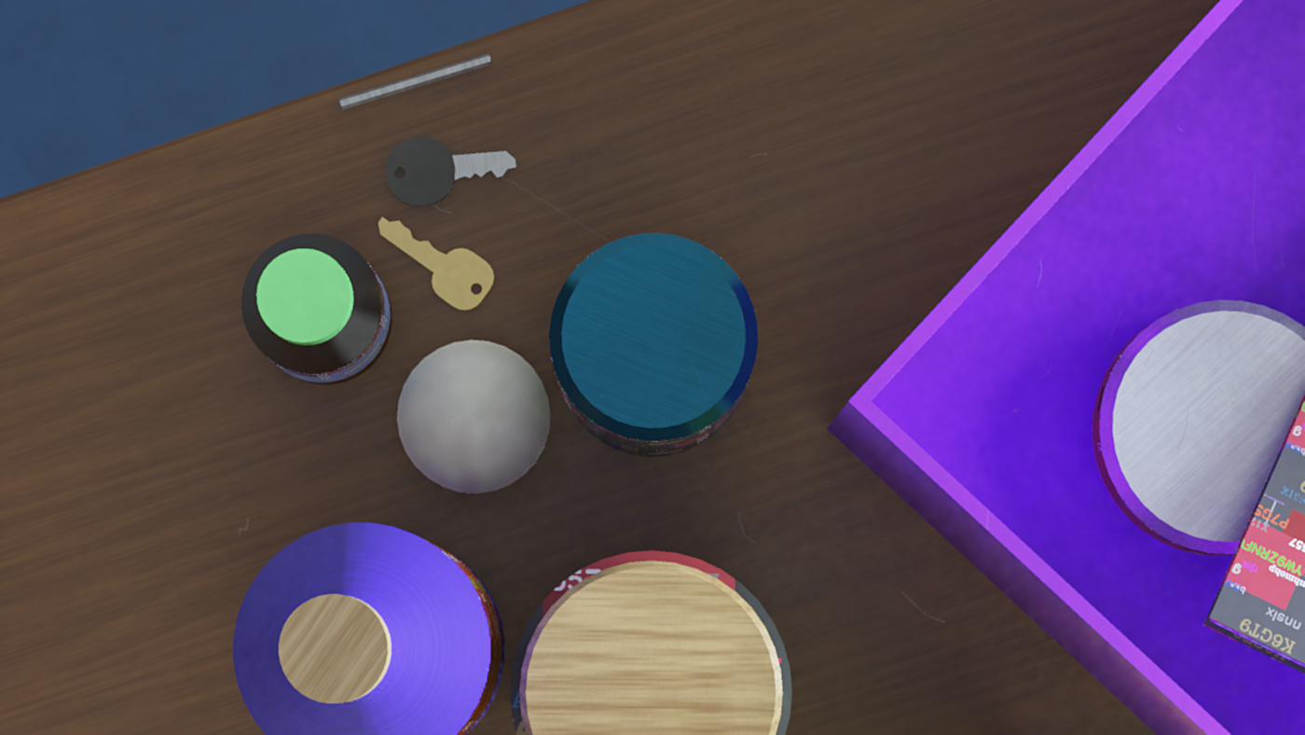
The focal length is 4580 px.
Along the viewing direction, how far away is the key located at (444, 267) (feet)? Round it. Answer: About 5 ft.
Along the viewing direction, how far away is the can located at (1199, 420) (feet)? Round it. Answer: About 5 ft.
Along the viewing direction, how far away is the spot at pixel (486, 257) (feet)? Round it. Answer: About 5 ft.
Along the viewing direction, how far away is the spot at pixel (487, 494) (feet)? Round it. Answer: About 5 ft.
